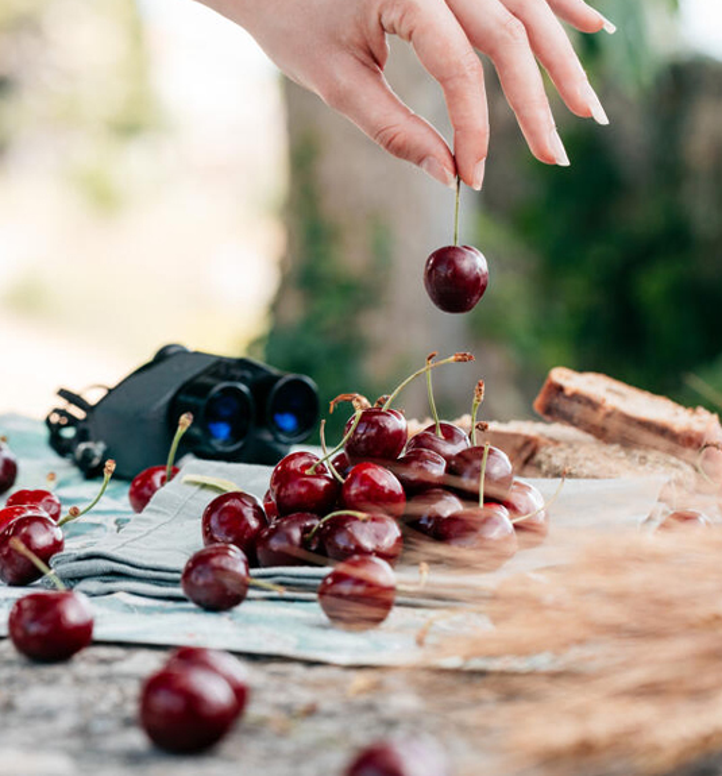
The width of the binocular lens located at (293, 408) is 0.032 m.
The width of the dark red cherry located at (186, 707) is 0.026 m.
Judging by eye, the binocular lens located at (293, 408) is 0.753 m from the camera.
The camera is separated from the cherry located at (400, 759) by 0.378 m.
Measured along its longest side, the cherry located at (400, 759) is about 0.024 m.
